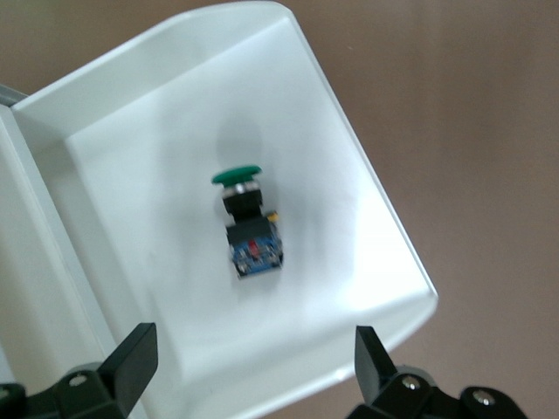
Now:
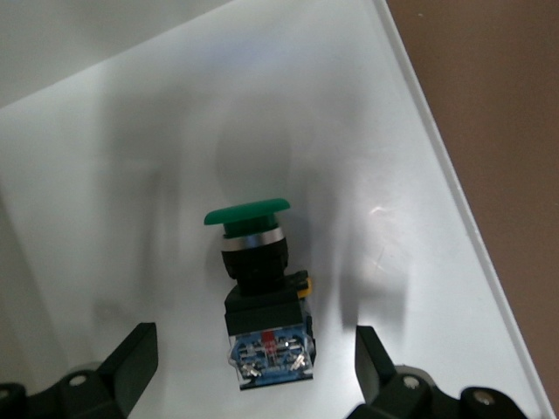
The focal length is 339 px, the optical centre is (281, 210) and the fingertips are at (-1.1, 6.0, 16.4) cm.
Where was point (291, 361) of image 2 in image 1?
[267, 259]
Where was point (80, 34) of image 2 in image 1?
[145, 76]
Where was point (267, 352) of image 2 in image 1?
[253, 254]
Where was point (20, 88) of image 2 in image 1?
[104, 110]
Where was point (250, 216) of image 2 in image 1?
[237, 175]
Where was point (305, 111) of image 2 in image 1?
[269, 114]
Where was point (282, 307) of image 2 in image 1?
[259, 226]
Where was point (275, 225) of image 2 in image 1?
[253, 180]
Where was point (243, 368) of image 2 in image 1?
[239, 266]
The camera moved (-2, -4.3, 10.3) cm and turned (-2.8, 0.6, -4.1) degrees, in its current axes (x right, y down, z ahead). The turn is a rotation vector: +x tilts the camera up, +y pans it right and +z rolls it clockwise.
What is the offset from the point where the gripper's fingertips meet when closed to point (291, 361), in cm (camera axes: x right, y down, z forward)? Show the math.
Match in image 1: (267, 259)
Lens distortion: small
Corrected for the turn = (267, 259) rotated by (2.8, -0.6, 4.1) degrees = (261, 241)
Disparity in y = 241 - 361 = -120 px
Pixels from centre = 241 - 210 = 31 px
Depth = (focal length * move down - pixels from centre * move ahead) / disparity = (339 * (-4.3) - 31 * 10.3) / (-120) = (-1457.7 - 319.3) / (-120) = -1777 / (-120) = 14.8 cm
Right of the camera = (x - centre x) * depth / focal length = (291 - 281) * 14.8 / 339 = 0.4 cm
Down from the camera = (y - centre y) * depth / focal length = (361 - 210) * 14.8 / 339 = 6.6 cm
From the fingertips = (right, down, depth) - fingertips = (0.4, 6.6, 14.8) - (-1.1, 6.0, 16.4) = (1.5, 0.6, -1.6) cm
Between the fingers? yes
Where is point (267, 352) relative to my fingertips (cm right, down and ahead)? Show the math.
Match in image 1: (253, 254)
Lens distortion: small
Corrected for the turn = (253, 254) rotated by (2.8, -0.6, 4.1) degrees = (247, 235)
Disparity in y = 235 - 352 = -117 px
Pixels from centre = 235 - 210 = 25 px
Depth = (focal length * move down - pixels from centre * move ahead) / disparity = (339 * (-4.3) - 25 * 10.3) / (-117) = (-1457.7 - 257.5) / (-117) = -1715.2 / (-117) = 14.7 cm
Right of the camera = (x - centre x) * depth / focal length = (267 - 281) * 14.7 / 339 = -0.6 cm
Down from the camera = (y - centre y) * depth / focal length = (352 - 210) * 14.7 / 339 = 6.2 cm
From the fingertips = (right, down, depth) - fingertips = (-0.6, 6.2, 14.7) - (-1.1, 6.0, 16.4) = (0.5, 0.2, -1.7) cm
Between the fingers? yes
